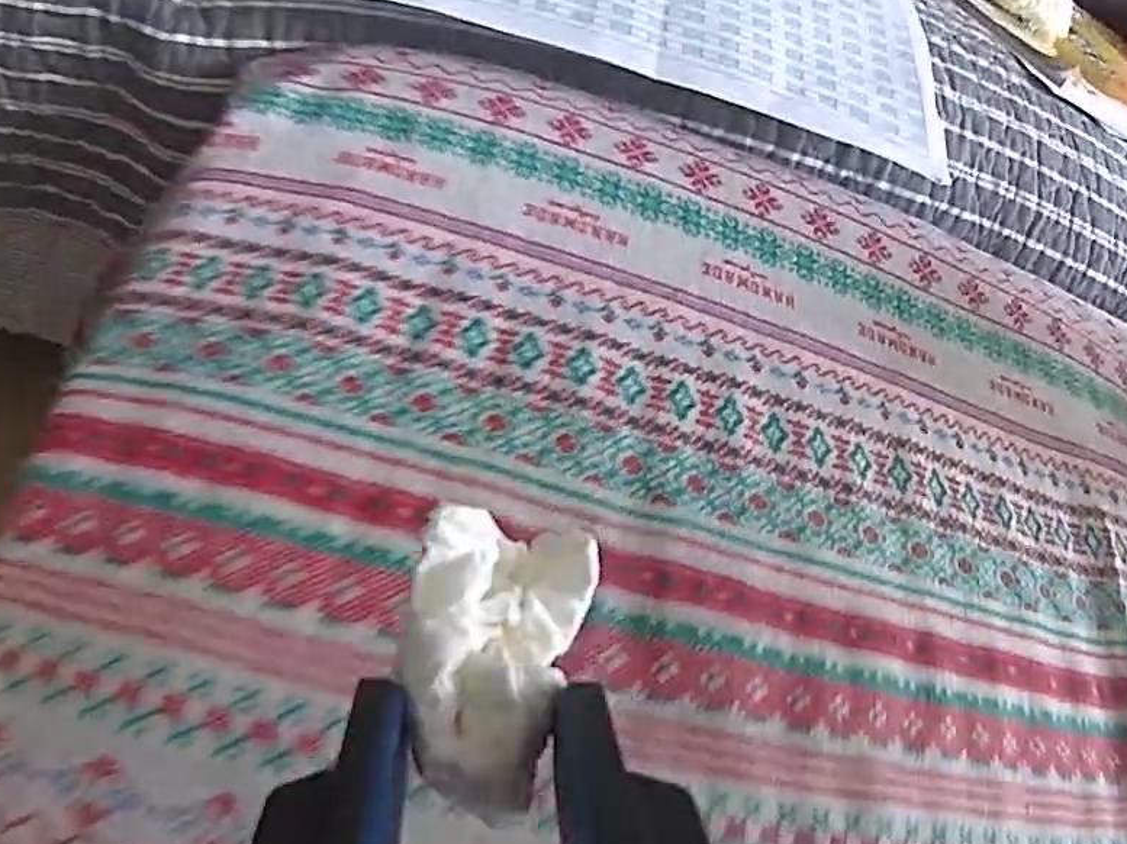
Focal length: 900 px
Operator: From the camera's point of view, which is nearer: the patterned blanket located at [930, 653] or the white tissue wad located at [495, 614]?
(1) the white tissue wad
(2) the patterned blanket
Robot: 1
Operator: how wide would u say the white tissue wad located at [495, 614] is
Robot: 0.023 meters
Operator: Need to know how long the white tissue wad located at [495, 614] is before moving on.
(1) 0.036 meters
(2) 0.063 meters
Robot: 1
